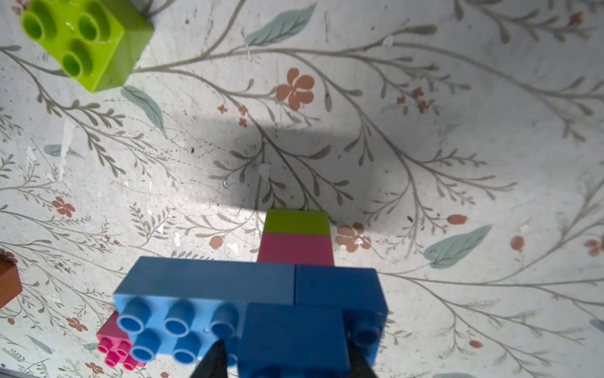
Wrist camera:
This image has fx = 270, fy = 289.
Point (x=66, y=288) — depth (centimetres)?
19.8 centimetres from the camera.
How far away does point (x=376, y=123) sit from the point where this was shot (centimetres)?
The camera is 11.9 centimetres from point (x=376, y=123).
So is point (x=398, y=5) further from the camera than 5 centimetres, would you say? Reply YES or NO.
YES
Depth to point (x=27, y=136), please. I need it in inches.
The camera is 5.6 inches from point (x=27, y=136).
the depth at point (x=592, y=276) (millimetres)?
Point (x=592, y=276) sits about 137 millimetres away.
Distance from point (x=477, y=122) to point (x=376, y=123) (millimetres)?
Around 39 millimetres.
